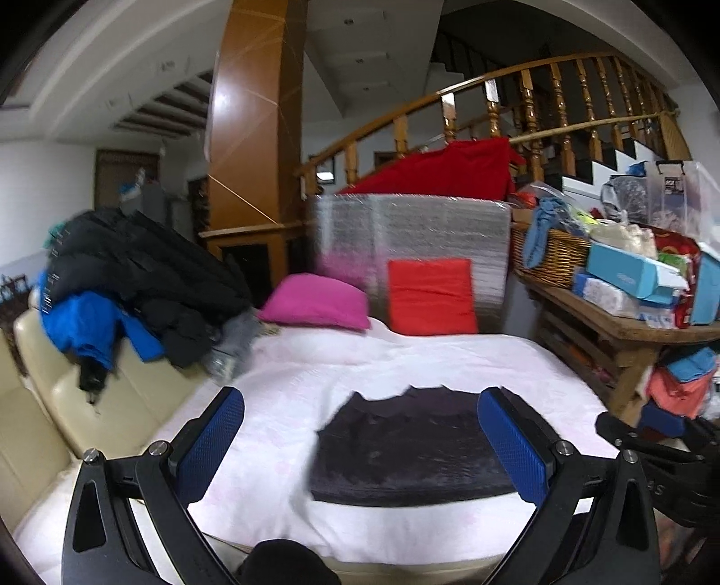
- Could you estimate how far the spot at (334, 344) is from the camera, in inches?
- About 36.3 in.
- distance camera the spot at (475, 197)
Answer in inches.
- About 44.2 in.
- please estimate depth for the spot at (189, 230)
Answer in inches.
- About 159.6 in.
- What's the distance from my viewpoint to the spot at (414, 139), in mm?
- About 3599 mm.
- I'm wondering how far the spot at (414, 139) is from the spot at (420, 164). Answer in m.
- About 3.206 m.
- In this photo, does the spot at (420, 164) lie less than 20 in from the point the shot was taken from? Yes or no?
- No.
